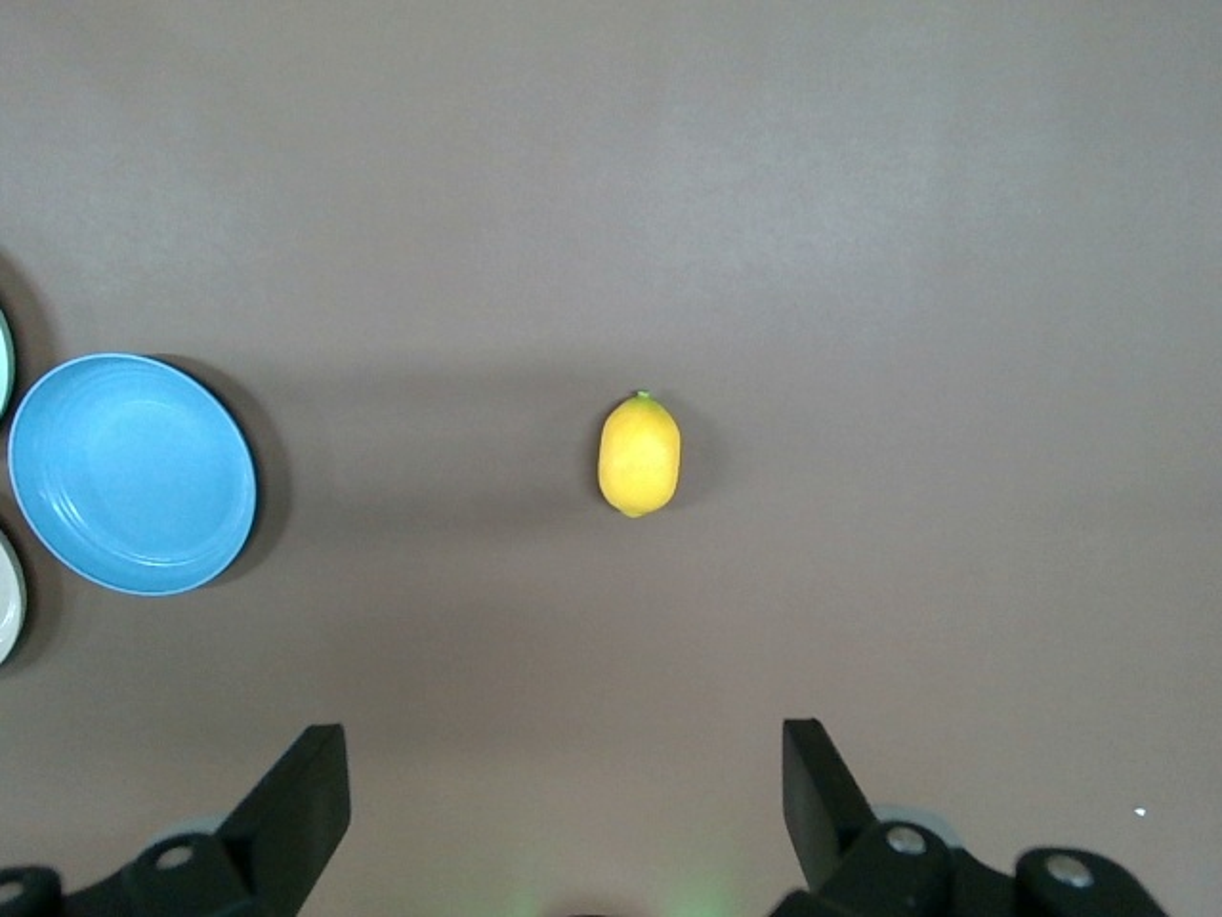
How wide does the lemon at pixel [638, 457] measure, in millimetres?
Maybe 59 millimetres.
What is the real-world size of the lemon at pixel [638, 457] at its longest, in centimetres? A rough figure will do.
Estimated 9 centimetres.
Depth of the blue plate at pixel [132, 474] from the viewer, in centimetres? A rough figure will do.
Maybe 60 centimetres.
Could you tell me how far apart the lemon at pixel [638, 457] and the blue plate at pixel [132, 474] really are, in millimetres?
It's about 418 millimetres.
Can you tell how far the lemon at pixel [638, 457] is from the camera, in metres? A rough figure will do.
The lemon at pixel [638, 457] sits about 0.52 metres away.
